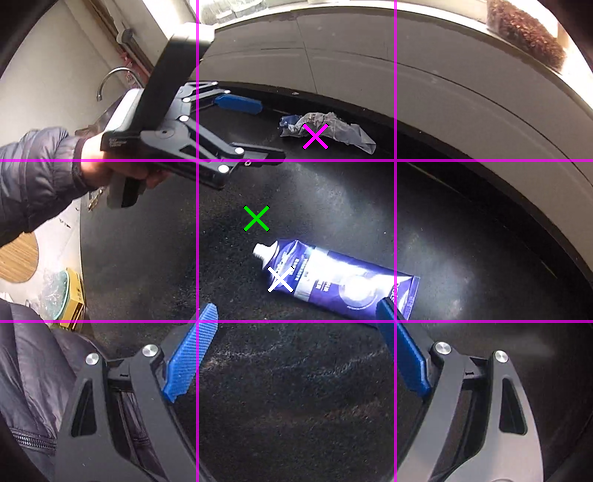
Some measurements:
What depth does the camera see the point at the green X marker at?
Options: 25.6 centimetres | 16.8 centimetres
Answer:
25.6 centimetres
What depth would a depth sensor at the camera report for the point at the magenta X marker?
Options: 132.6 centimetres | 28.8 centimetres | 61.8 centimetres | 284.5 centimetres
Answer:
28.8 centimetres
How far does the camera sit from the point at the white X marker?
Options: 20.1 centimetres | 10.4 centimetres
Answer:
20.1 centimetres
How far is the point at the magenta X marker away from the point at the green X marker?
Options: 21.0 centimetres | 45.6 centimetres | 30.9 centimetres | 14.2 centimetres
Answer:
14.2 centimetres
